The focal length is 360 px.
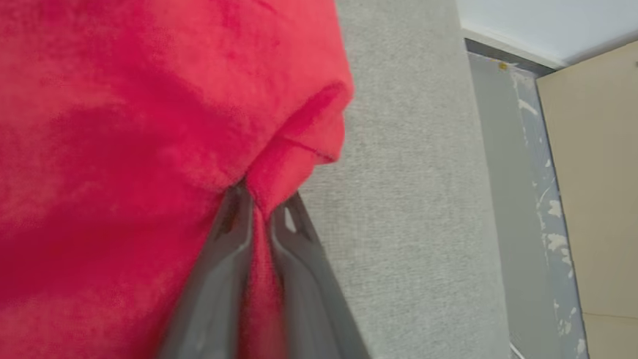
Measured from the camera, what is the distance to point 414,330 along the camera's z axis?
0.177 meters

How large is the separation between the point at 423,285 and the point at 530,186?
0.762 metres

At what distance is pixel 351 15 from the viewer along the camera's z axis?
0.190m

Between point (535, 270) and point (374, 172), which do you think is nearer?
point (374, 172)

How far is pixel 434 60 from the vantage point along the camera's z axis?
0.756 feet

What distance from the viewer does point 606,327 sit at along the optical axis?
706mm

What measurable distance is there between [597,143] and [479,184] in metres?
0.803

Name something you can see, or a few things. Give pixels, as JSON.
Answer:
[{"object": "folded garment", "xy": [63, 106]}]

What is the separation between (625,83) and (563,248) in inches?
14.53

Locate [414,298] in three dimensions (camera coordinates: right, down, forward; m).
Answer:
(0.046, 0.058, 0.180)

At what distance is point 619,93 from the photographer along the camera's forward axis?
80.7cm

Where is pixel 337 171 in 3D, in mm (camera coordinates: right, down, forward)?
(8, -4, 164)

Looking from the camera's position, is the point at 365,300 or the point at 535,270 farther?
the point at 535,270

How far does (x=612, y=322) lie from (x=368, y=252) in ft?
2.567

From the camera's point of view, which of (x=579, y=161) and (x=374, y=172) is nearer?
(x=374, y=172)

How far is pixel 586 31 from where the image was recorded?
2.415 feet

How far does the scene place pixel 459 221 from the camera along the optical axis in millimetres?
212

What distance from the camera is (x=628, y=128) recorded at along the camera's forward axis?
796 millimetres
